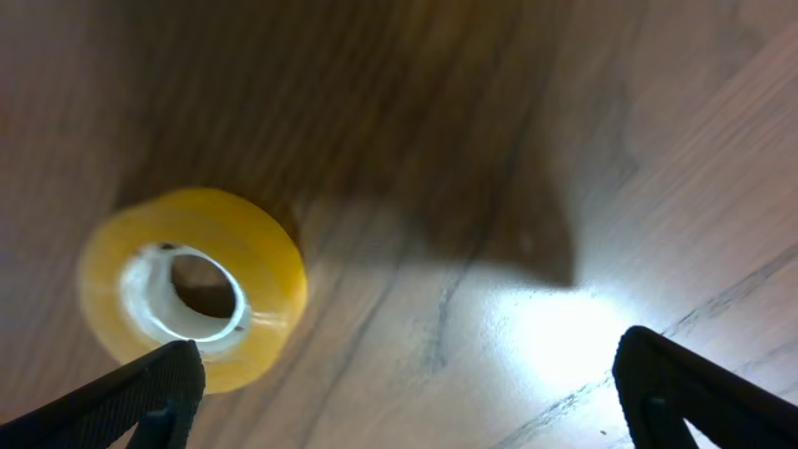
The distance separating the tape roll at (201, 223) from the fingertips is 6 cm.
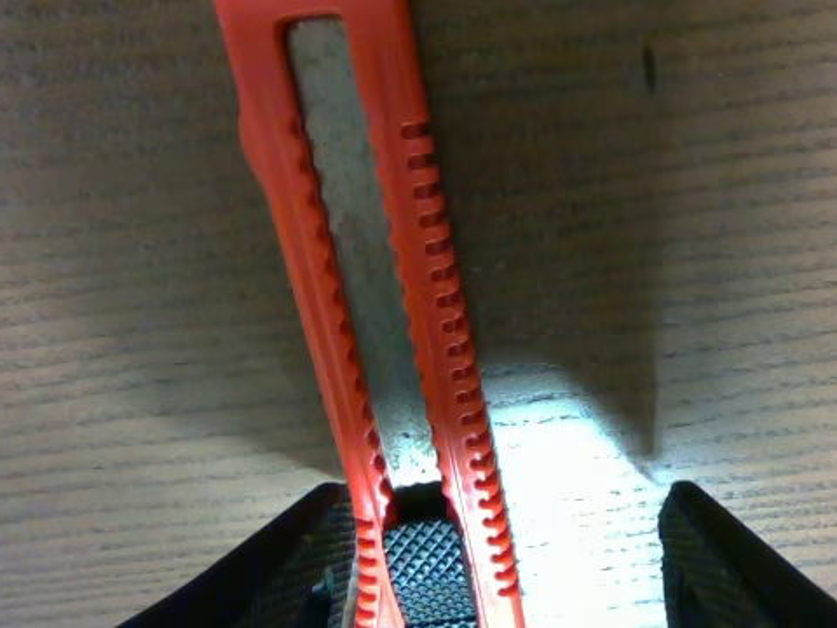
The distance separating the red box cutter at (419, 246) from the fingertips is 5 cm.
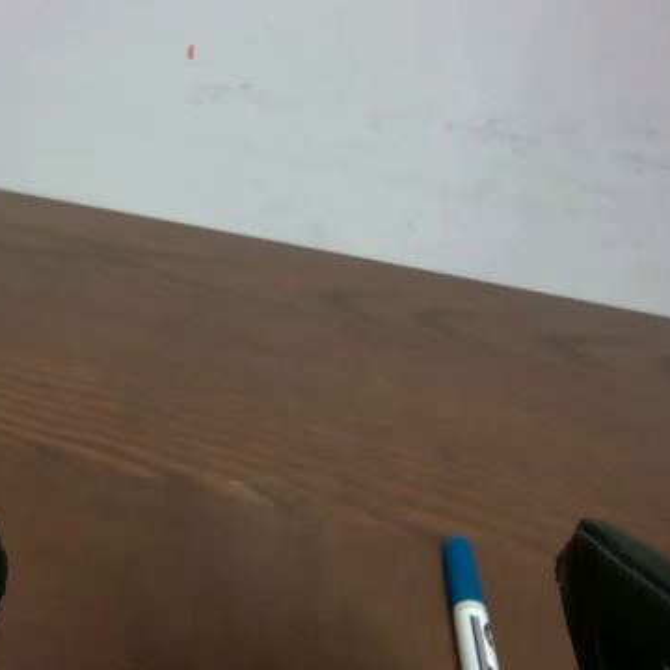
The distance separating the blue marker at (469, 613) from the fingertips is 21 cm.
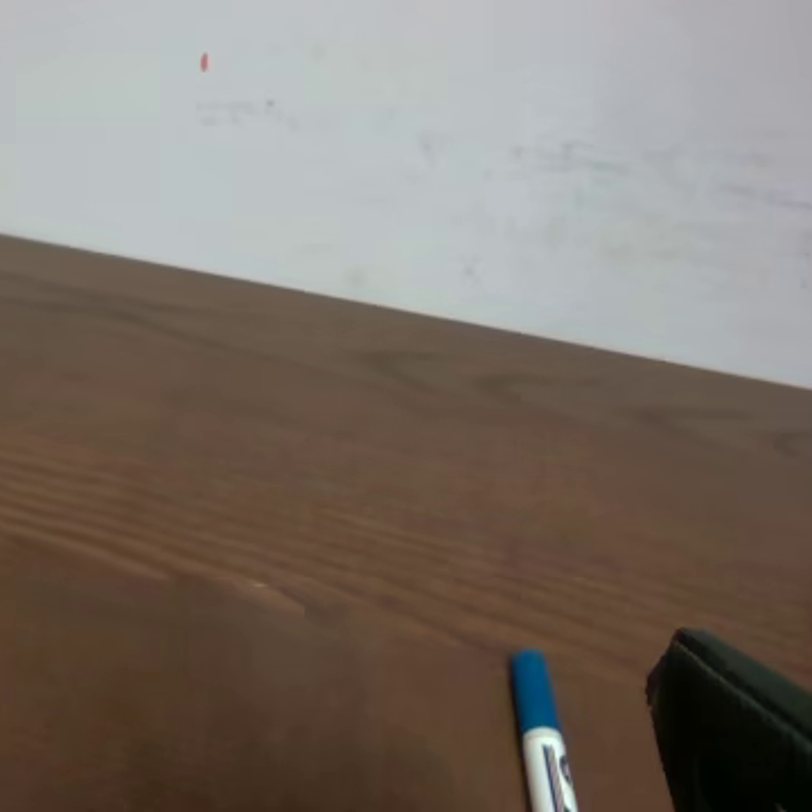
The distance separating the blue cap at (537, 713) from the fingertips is 22 cm.
